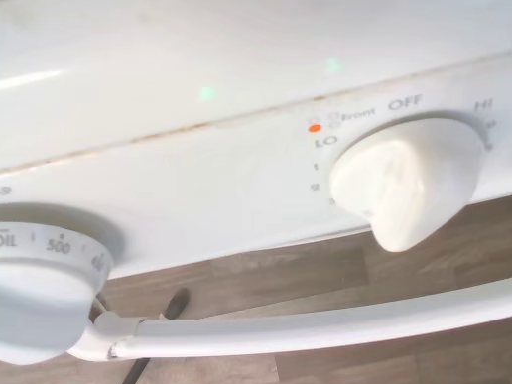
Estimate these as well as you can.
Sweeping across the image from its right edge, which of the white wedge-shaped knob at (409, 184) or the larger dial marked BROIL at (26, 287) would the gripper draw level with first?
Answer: the white wedge-shaped knob
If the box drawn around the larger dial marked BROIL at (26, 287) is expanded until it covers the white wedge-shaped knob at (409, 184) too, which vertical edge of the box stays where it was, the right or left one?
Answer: left
